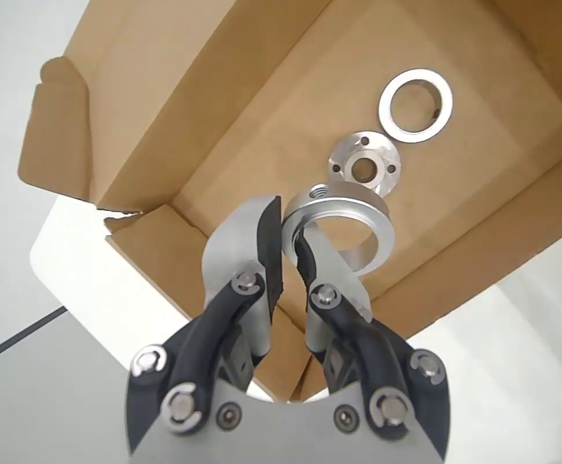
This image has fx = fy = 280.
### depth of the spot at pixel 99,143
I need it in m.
0.241

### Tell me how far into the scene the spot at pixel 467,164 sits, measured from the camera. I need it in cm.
20.1

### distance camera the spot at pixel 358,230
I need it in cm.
23.7

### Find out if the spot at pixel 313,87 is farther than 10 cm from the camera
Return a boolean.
true

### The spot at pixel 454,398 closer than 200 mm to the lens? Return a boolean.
false

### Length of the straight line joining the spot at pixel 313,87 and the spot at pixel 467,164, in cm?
13.2

